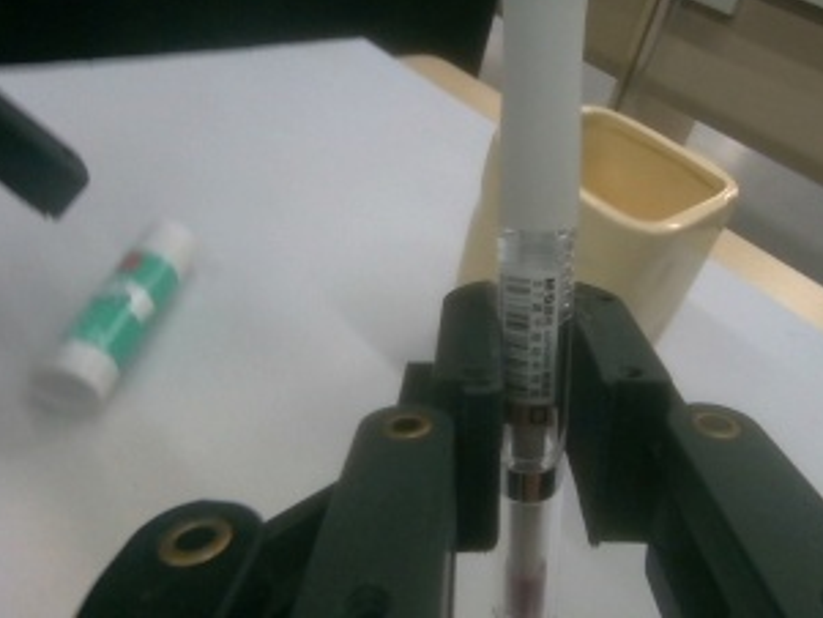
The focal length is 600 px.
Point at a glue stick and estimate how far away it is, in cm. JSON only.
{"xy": [75, 378], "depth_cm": 21.5}
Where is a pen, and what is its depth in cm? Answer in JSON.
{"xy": [537, 58], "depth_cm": 7.4}
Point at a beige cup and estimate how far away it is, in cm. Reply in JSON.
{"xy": [657, 195], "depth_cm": 26.9}
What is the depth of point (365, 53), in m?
0.565
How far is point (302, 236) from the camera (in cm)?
33.5
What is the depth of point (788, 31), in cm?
138.8
